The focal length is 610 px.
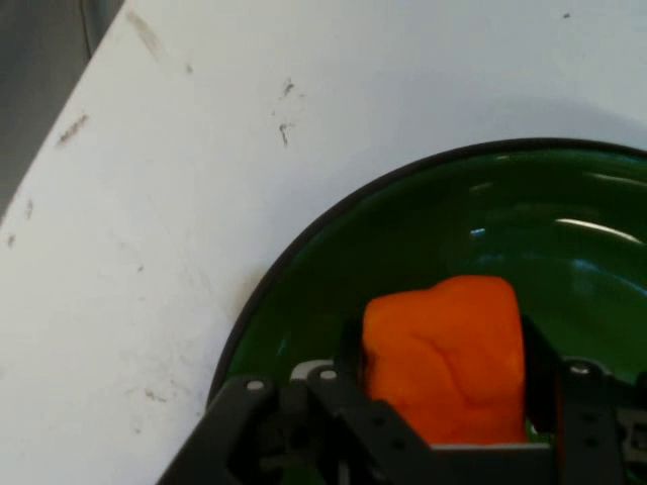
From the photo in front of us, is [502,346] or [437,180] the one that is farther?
[437,180]

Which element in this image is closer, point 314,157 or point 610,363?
point 610,363

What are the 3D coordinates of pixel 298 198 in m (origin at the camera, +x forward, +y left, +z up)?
(0.254, 0.011, 0.018)

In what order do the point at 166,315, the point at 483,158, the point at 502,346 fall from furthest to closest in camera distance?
the point at 166,315, the point at 483,158, the point at 502,346

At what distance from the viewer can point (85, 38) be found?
0.540m

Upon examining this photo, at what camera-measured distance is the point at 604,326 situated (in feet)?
0.723

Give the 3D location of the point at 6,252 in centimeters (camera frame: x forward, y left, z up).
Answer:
(27.3, 14.0, -0.4)

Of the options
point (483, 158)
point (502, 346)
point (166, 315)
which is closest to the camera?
point (502, 346)

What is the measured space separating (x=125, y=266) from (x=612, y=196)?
19.2 cm

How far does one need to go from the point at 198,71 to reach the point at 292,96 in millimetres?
45

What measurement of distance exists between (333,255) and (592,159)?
3.72 inches

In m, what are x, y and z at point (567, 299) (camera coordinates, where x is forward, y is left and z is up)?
(0.224, -0.089, -0.021)

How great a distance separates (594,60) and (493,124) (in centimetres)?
4.6

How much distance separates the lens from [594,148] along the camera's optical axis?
0.680 feet

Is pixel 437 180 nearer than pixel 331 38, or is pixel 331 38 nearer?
pixel 437 180

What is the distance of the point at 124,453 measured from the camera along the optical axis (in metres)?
0.247

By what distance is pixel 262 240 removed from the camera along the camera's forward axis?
253mm

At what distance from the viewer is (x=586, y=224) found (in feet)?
0.727

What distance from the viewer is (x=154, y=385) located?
9.85 inches

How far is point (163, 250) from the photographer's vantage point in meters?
0.260

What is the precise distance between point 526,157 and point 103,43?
0.195 meters

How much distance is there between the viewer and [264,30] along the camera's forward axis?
0.890 feet

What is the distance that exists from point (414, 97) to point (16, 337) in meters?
0.197
